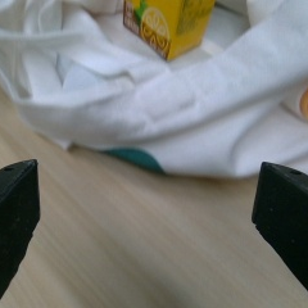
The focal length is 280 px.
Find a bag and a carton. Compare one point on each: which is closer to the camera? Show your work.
Bag: pixel (207, 109), depth ~ 15.4 cm
Carton: pixel (168, 22), depth ~ 20.7 cm
Comparison: 15.4 < 20.7
Answer: bag
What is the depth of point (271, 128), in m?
0.161
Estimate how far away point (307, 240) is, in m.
0.074
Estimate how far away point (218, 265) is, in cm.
15.1
